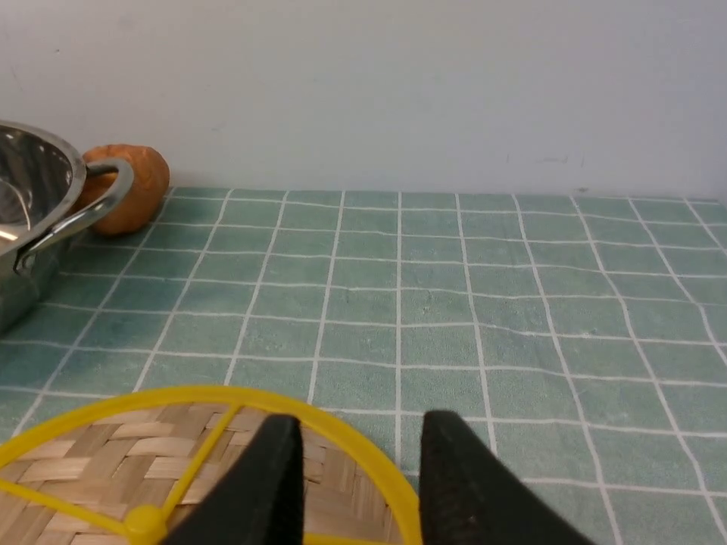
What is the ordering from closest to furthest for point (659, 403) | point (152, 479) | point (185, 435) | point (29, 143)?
point (152, 479), point (185, 435), point (659, 403), point (29, 143)

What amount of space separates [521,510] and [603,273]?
0.42 metres

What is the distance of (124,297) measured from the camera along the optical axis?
17.45 inches

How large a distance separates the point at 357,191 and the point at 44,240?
0.28m

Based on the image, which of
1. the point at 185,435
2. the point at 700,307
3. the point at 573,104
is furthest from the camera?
the point at 573,104

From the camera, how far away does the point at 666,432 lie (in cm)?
35.0

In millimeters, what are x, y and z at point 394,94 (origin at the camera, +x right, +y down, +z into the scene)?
(24, -138, 538)

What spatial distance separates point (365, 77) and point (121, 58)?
7.48 inches

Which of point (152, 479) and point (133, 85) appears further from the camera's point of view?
point (133, 85)

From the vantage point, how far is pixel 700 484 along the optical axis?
0.32m

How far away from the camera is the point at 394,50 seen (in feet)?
1.70

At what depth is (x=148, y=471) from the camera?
289 millimetres

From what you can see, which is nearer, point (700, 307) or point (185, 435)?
point (185, 435)

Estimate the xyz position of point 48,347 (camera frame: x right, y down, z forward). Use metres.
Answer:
(-0.184, 0.044, 0.397)

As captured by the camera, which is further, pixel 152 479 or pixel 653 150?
pixel 653 150

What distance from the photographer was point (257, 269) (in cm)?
47.4

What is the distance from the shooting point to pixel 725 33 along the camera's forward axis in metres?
0.50

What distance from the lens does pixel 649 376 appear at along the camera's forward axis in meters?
0.39

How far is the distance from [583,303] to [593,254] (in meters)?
0.07

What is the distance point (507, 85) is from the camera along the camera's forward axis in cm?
53.1

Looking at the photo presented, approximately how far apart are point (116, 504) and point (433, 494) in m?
0.21

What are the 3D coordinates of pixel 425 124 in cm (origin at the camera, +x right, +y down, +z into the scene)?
(4.9, -11.8, 55.1)

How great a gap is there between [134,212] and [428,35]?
0.25 m
